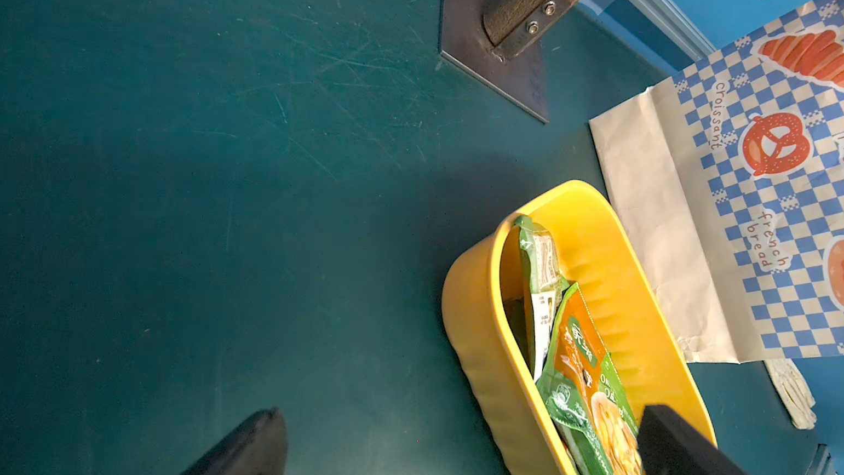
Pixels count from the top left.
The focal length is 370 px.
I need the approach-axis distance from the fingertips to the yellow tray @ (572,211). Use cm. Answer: I'd say 17.5 centimeters.
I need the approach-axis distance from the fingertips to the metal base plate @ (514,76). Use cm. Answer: I'd say 29.9 centimeters.
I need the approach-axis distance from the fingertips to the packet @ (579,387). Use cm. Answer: I'd say 7.6 centimeters.
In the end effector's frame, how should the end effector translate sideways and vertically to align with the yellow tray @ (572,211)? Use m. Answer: It's 0.079 meters right and 0.044 meters down.
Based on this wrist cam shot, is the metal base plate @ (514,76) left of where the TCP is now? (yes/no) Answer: No
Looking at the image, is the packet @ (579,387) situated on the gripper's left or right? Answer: I'd say right.
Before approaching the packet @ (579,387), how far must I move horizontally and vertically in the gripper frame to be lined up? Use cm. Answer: It's 6.3 centimeters right and 9.3 centimeters down.
